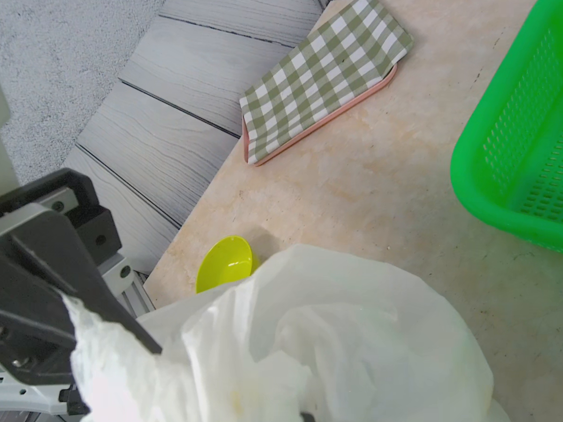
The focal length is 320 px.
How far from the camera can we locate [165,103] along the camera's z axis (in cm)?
63.7

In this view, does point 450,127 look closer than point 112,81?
Yes

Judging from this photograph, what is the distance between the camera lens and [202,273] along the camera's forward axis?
0.495 metres

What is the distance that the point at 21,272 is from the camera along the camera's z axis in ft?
0.387

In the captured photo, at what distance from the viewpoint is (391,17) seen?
52.7 cm

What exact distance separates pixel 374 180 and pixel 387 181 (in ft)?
0.062

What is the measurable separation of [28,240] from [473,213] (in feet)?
0.915

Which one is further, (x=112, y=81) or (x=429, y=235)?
(x=112, y=81)

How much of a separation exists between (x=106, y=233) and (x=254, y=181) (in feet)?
1.331

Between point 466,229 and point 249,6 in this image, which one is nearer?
point 466,229

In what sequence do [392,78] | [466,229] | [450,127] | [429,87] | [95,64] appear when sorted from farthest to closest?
[95,64], [392,78], [429,87], [450,127], [466,229]

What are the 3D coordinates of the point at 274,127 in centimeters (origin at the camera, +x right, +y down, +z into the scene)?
(-1.1, -14.2, 61.2)

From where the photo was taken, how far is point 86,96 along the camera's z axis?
0.570m

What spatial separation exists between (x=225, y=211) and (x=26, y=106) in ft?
1.105

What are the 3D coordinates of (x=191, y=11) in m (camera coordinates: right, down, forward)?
(-0.162, -0.336, 0.622)

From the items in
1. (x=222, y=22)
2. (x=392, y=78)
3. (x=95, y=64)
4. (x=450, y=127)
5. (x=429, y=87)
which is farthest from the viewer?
(x=222, y=22)

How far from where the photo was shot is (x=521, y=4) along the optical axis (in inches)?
16.54

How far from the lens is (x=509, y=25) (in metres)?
0.417

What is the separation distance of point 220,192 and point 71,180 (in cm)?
46.3

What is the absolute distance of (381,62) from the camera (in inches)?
19.90

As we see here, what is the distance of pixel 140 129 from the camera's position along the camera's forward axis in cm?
62.7

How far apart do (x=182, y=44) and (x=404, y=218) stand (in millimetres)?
509

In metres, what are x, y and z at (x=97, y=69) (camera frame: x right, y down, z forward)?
(-0.306, -0.216, 0.568)
